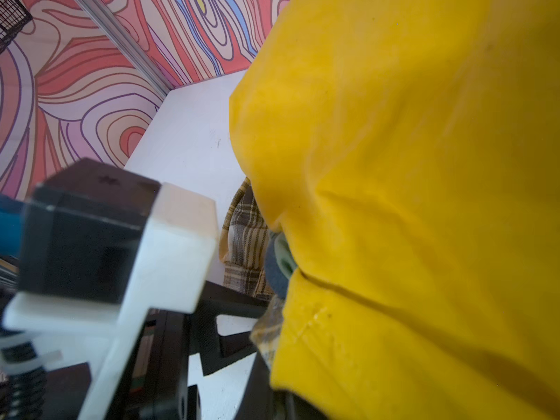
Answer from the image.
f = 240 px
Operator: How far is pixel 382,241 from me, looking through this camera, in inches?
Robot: 3
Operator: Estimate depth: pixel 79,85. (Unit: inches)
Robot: 22
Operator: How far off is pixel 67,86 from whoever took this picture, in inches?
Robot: 22
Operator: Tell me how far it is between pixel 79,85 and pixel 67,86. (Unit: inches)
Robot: 1
